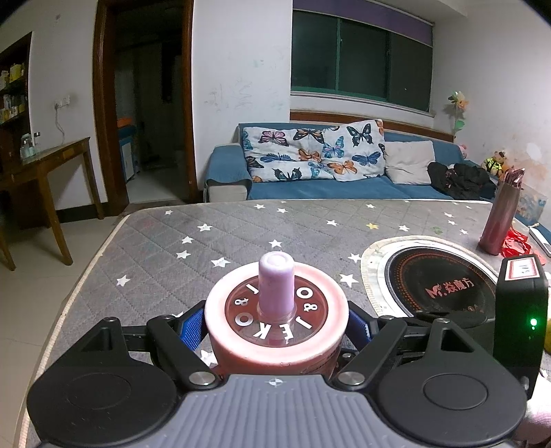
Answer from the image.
pixel (159, 187) or pixel (356, 290) farther away - pixel (159, 187)
viewer distance to pixel (476, 154) - 1933 millimetres
farther object (pixel (361, 365) | pixel (130, 92)) - pixel (130, 92)
